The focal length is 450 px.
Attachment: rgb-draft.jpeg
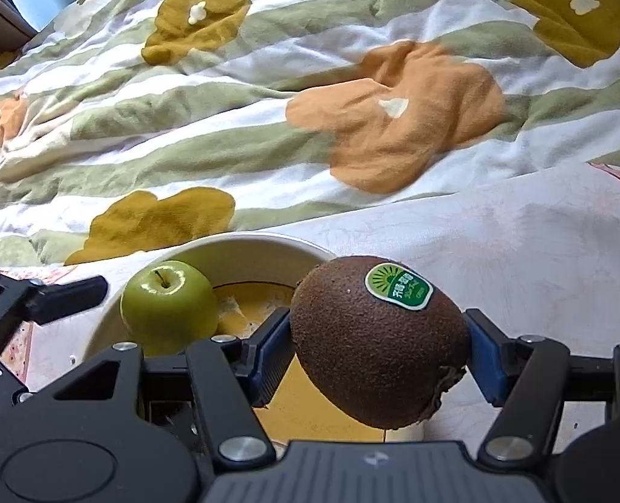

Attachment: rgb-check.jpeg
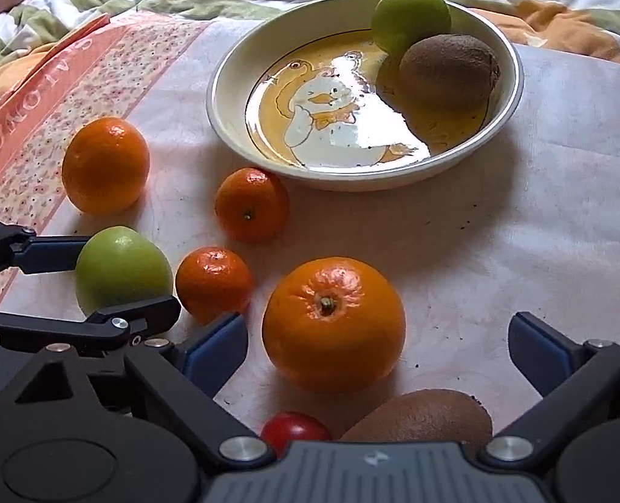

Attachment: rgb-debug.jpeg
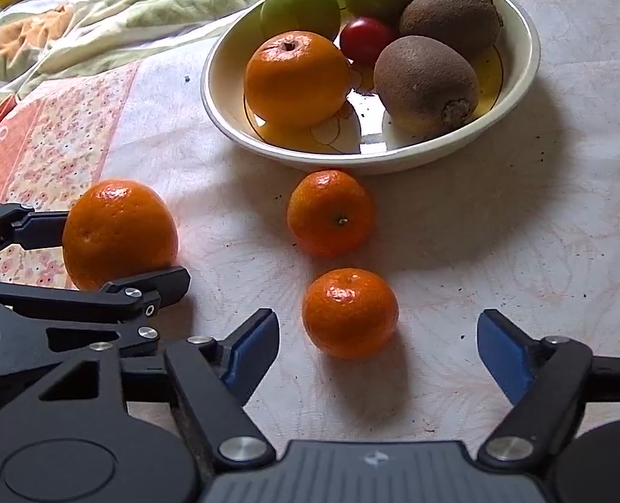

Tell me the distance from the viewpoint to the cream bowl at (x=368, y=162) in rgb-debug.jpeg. About 0.191 m from the camera.
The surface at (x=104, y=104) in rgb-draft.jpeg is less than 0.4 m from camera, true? No
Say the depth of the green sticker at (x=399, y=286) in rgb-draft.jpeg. About 0.121 m from the camera.
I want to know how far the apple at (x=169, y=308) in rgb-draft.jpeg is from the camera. Roughly 0.218 m from the viewpoint.
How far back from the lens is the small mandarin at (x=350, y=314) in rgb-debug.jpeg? I'd estimate 0.167 m.
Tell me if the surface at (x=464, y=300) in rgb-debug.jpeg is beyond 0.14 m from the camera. Yes
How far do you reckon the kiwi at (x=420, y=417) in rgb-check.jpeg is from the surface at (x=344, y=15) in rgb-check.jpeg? Looks like 0.299 m.
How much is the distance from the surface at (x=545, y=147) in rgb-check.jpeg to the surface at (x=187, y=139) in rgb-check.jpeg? 0.239 m
